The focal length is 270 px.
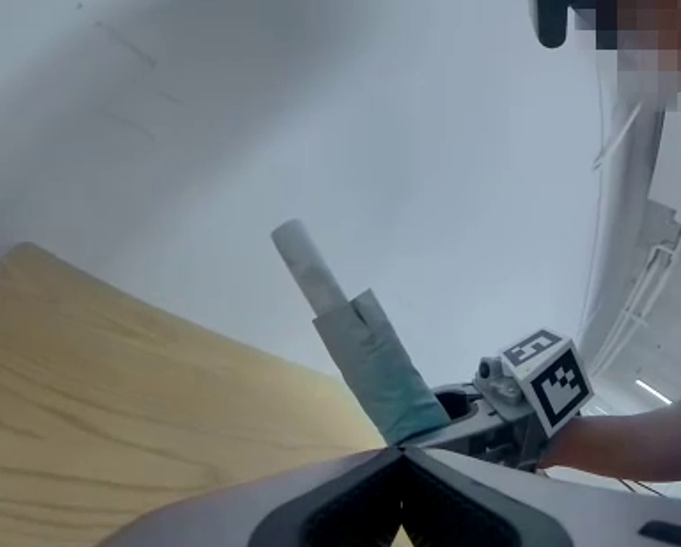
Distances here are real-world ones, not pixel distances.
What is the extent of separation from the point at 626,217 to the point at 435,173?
9.138 feet

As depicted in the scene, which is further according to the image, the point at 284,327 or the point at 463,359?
the point at 463,359

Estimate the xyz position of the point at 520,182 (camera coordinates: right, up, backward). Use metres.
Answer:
(0.498, 0.280, -0.648)

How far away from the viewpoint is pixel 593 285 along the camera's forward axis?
5.791 ft

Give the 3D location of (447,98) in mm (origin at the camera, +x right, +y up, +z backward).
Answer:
(188, 343, -450)

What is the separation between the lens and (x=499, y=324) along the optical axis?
0.951 metres

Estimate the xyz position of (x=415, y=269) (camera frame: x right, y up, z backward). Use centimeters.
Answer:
(16.7, 1.2, -58.3)

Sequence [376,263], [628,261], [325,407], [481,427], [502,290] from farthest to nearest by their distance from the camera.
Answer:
[628,261] → [502,290] → [376,263] → [325,407] → [481,427]

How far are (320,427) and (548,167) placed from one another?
96.9 cm

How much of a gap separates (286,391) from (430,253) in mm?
415

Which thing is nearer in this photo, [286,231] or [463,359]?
[286,231]

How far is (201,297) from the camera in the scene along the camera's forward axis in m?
0.398

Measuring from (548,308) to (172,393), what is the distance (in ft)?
5.581

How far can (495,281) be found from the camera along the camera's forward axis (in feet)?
2.586

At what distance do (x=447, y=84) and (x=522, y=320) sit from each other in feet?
3.643

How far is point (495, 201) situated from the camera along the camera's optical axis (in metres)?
0.626

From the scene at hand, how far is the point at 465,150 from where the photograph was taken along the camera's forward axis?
0.518m

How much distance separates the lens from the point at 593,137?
30.29 inches

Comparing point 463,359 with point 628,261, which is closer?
point 463,359

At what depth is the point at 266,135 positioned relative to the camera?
355 millimetres

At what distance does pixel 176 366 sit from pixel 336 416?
27.5 centimetres

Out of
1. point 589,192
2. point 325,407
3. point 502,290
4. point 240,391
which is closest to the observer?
point 240,391

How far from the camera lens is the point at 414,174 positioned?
487 millimetres
